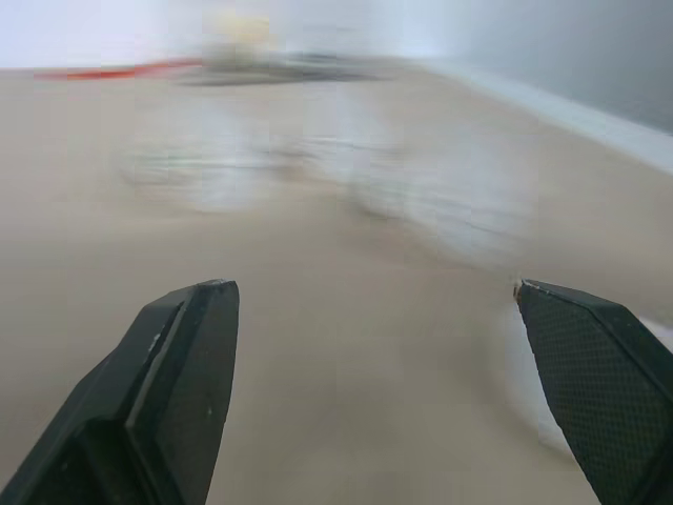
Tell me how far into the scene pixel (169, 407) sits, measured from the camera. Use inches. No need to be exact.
about 2in
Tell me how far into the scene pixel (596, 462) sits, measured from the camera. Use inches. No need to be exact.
about 3in
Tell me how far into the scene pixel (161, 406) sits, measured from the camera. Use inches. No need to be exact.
about 2in
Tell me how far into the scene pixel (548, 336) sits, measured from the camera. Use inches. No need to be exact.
about 3in
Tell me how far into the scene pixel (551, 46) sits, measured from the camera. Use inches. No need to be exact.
about 32in
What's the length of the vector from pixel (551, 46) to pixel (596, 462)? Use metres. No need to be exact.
about 0.95m
